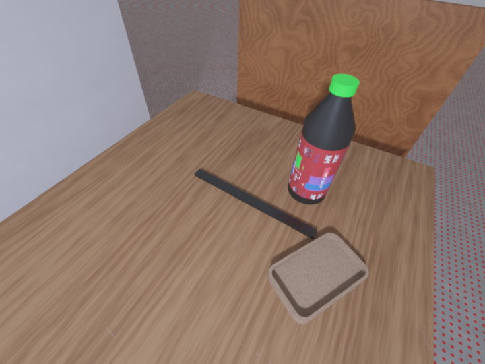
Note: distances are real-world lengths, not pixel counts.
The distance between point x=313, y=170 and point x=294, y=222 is 8.4 cm.
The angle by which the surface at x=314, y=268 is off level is 0°.
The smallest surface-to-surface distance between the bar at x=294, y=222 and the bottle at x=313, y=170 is 3.7 cm.
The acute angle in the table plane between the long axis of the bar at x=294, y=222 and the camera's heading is 59°.
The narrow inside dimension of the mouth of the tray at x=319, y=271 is 6.6 cm.
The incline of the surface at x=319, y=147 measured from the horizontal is 89°.
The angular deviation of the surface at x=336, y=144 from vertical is 0°.
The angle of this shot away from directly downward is 42°.
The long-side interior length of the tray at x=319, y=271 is 11.1 cm.
